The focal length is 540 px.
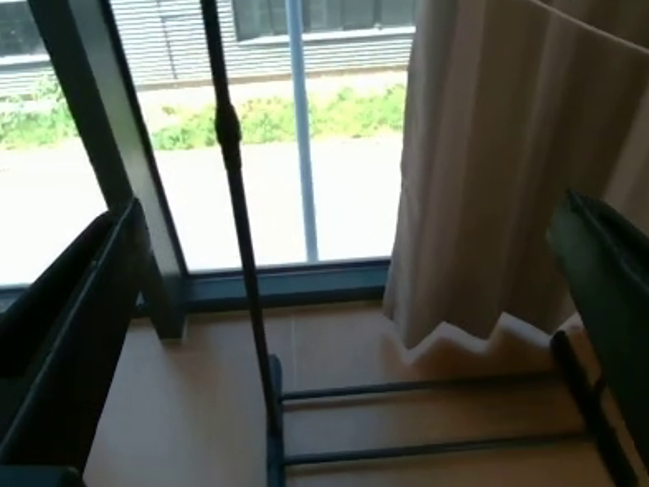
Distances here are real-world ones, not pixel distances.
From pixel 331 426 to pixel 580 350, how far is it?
2.273 ft

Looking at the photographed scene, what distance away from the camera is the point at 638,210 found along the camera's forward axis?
1.217 metres

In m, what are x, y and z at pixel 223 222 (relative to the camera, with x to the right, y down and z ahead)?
(-0.279, -0.059, 1.482)

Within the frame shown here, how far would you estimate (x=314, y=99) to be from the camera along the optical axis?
1.231m

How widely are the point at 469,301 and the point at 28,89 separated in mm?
1133

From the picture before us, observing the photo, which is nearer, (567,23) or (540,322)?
(567,23)

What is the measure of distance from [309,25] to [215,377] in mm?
913

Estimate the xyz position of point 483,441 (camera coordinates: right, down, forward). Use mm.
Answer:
(368, 462, 1261)

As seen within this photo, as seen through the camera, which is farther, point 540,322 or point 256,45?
point 540,322

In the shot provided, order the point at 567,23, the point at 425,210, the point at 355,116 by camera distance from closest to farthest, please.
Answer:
the point at 567,23, the point at 425,210, the point at 355,116

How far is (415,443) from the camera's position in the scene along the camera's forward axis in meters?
1.275

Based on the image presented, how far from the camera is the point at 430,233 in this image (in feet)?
3.797

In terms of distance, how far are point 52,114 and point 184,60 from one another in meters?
0.329

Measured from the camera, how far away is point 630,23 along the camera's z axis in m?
0.893

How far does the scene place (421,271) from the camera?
122.6cm

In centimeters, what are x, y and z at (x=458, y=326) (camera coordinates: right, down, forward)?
(35.6, 22.1, 144.7)

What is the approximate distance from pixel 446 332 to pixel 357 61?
2.532ft

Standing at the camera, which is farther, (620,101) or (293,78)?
(293,78)

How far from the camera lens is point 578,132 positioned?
1055mm

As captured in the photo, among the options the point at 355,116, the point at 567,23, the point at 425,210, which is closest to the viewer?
the point at 567,23

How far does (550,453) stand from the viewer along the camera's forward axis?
1.250 m

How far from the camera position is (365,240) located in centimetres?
155.6

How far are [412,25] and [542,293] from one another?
733 millimetres
